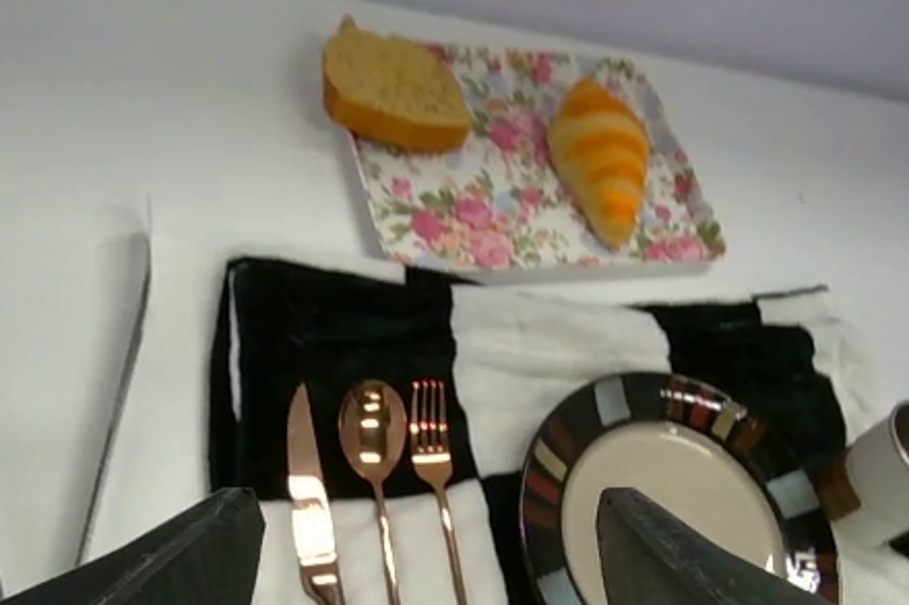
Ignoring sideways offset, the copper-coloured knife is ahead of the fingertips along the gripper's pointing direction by 13.8 centimeters.
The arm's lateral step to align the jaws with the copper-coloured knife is 6.8 centimeters to the left.
